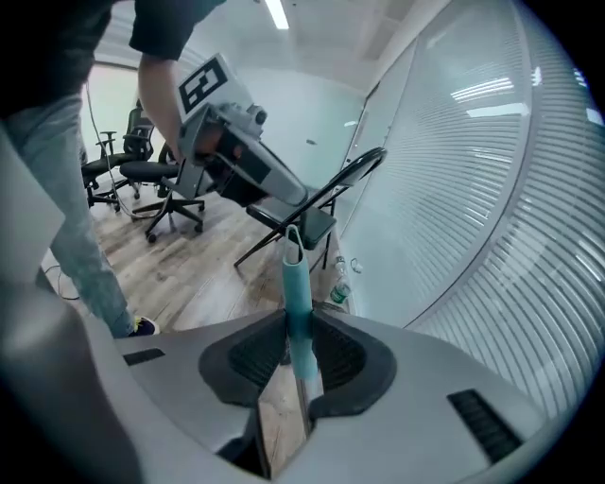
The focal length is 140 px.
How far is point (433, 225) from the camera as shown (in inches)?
17.15

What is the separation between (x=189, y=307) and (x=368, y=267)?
0.986 meters

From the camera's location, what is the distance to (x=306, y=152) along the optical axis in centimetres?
290.0

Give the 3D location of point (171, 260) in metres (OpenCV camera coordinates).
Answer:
(-0.771, 0.127, 0.672)

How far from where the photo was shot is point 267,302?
0.687m

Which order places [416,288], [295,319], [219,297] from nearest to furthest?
[295,319], [416,288], [219,297]

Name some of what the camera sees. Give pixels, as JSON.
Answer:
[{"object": "grip", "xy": [297, 293]}]

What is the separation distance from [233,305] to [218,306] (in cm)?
7.2

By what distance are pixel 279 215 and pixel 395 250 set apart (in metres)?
0.588

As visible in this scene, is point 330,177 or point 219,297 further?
point 330,177

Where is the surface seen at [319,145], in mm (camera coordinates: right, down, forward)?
(409, -2083, 2819)

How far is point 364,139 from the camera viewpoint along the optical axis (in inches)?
64.73

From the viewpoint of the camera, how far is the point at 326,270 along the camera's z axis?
1.052 metres

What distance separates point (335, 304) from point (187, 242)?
1.030m

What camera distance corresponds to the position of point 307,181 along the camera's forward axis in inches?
126.11

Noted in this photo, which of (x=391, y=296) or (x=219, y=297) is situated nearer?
(x=391, y=296)

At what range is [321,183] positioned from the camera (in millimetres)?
3222

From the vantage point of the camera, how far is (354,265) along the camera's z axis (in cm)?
66.2
